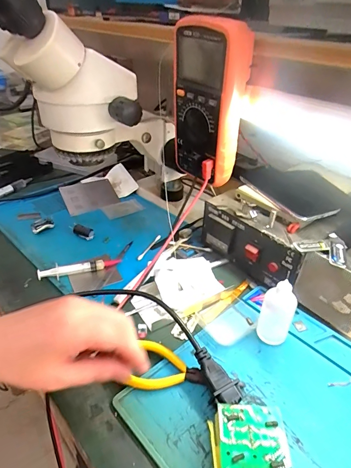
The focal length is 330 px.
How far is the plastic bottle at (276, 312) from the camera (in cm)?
36.7
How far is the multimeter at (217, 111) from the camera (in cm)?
39.6
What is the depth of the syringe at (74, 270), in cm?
47.0
